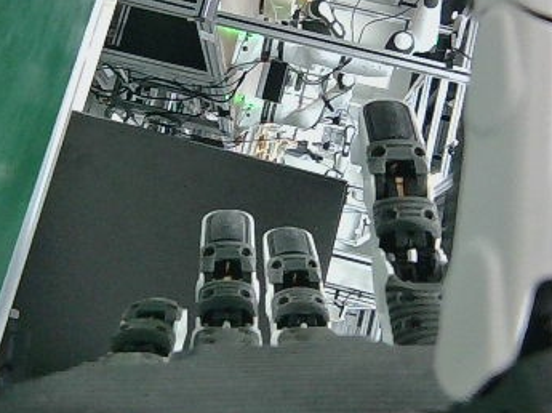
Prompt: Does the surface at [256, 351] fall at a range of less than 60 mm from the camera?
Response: nope

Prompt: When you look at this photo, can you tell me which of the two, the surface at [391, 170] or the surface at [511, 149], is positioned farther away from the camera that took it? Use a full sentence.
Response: Seen from the camera, of the surface at [391, 170] and the surface at [511, 149] the further one is the surface at [391, 170].

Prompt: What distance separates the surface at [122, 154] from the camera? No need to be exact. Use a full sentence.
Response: From the viewpoint of this photo, the surface at [122, 154] is 601 mm away.

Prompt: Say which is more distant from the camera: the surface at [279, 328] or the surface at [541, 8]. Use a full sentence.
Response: As for the surface at [279, 328] and the surface at [541, 8], the farther away is the surface at [279, 328].

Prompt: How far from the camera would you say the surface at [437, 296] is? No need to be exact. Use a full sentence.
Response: From the viewpoint of this photo, the surface at [437, 296] is 173 mm away.

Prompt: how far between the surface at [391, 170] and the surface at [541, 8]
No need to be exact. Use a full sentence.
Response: distance from the surface at [391, 170] to the surface at [541, 8] is roughly 133 mm

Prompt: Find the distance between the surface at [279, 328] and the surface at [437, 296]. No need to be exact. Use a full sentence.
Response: The surface at [279, 328] and the surface at [437, 296] sit about 70 mm from each other.

